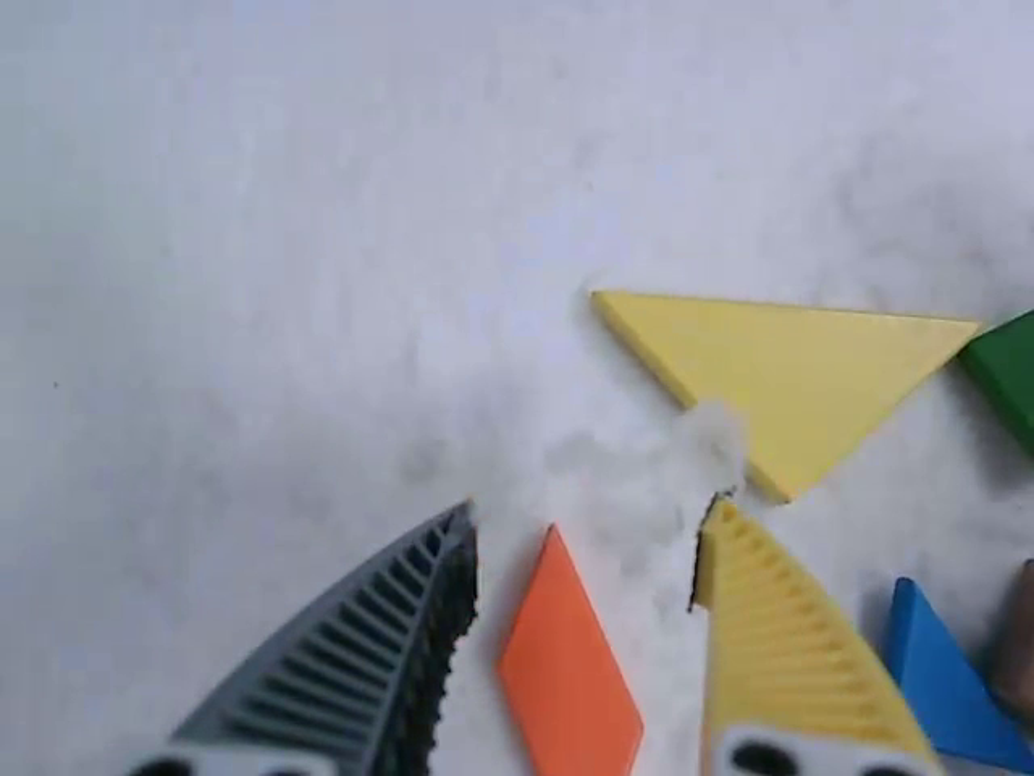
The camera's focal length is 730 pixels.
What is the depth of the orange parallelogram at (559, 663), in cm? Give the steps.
Real size ≈ 2.3 cm
Opposite edges: (502, 688), (608, 643)
Size in pixels = √((608 − 502)² + (688 − 643)²) = 115 px
Depth = focal length × real size ÷ size in pixels = 730 × 2.3 ÷ 115 = 14.6 cm
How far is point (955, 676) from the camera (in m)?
0.142
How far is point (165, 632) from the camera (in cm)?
15.8
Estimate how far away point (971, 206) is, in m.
0.175
